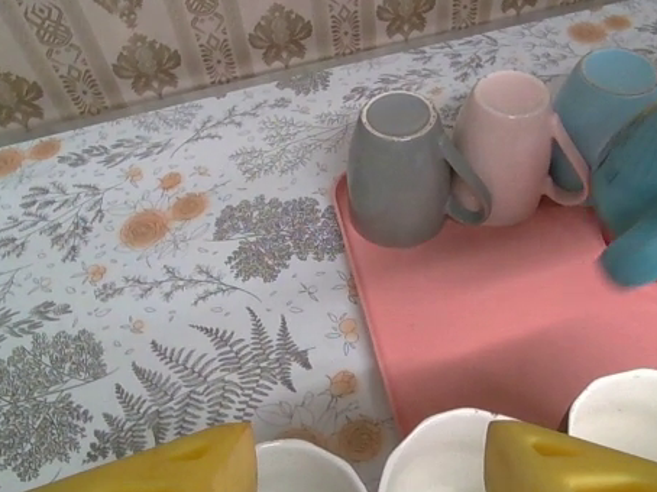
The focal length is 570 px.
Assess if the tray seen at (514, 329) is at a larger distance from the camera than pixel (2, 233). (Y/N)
N

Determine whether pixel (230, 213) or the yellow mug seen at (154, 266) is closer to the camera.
no yellow mug in view

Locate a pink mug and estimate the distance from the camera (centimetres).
(514, 146), 39 cm

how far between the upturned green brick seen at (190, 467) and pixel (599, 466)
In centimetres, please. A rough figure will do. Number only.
not in view

